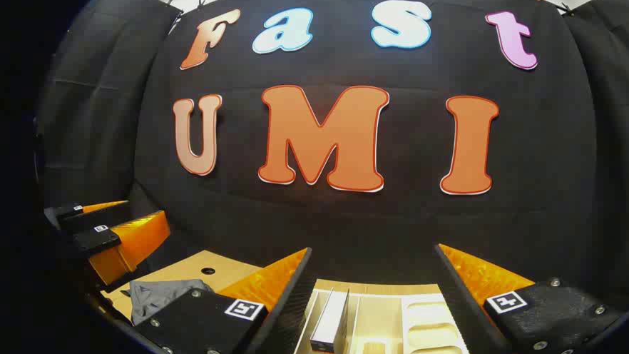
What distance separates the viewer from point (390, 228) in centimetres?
58.6

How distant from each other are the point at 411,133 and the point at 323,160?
239 mm

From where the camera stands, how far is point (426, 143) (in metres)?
0.514

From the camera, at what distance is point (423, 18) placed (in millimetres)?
452

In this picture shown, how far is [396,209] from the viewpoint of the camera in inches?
22.40

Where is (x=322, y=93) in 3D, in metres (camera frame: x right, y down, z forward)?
(0.015, -0.249, 0.566)

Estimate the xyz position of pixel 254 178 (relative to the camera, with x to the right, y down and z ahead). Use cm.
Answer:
(-18.3, 0.6, 67.5)

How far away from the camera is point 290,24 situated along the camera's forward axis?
0.575 meters

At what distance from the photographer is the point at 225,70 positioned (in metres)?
0.659

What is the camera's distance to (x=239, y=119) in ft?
2.140

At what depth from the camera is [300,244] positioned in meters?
0.688

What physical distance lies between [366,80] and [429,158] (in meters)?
0.283

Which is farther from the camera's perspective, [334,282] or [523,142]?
[334,282]

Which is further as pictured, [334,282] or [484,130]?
[334,282]

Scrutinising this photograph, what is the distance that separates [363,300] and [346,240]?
0.273 m

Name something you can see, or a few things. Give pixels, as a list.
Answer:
- white bookshelf (431, 336)

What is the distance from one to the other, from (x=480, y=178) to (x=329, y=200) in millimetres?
416
